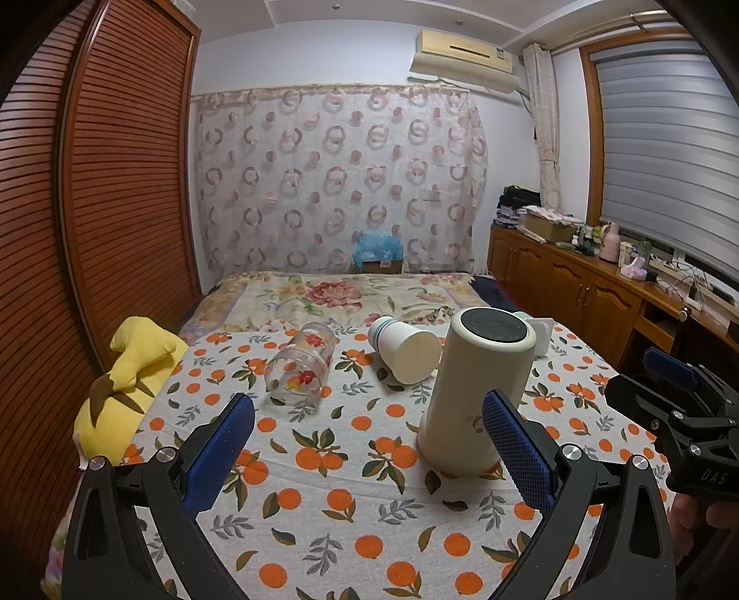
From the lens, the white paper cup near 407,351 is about 0.319 metres away.
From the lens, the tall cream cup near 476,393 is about 0.186 metres away.
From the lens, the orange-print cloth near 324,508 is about 0.190 metres away.
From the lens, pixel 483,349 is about 0.175 metres away.
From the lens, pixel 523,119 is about 1.810 metres away.
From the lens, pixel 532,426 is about 0.079 metres away.
